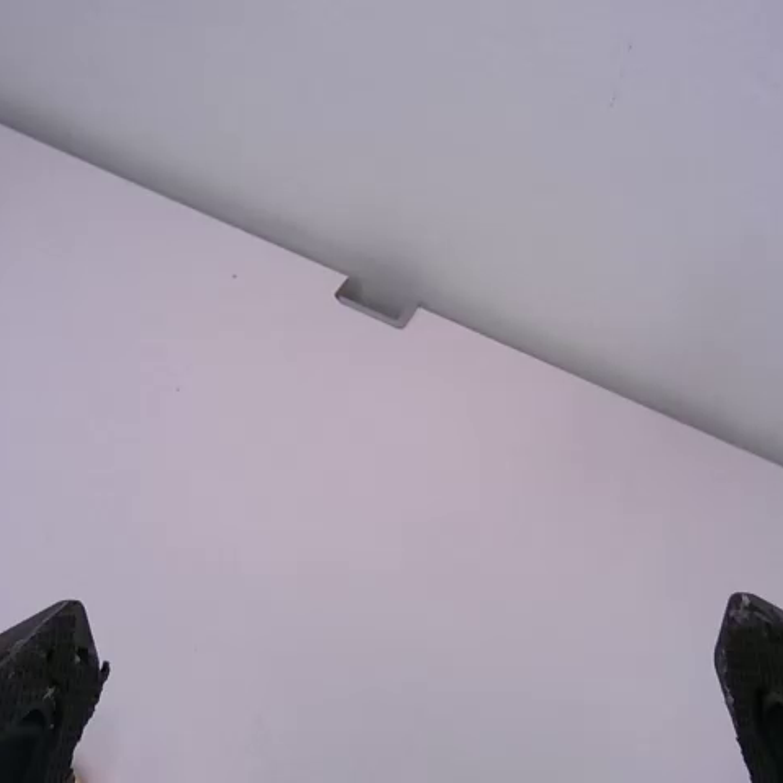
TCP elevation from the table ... 10.9 inches
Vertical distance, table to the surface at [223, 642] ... 0.0 inches
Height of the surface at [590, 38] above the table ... 8.7 inches
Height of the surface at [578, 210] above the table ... 4.7 inches
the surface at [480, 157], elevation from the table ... 5.0 inches
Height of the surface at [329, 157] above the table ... 3.3 inches
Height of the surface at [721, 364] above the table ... 1.8 inches
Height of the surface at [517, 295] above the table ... 1.2 inches
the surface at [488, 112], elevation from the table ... 6.3 inches
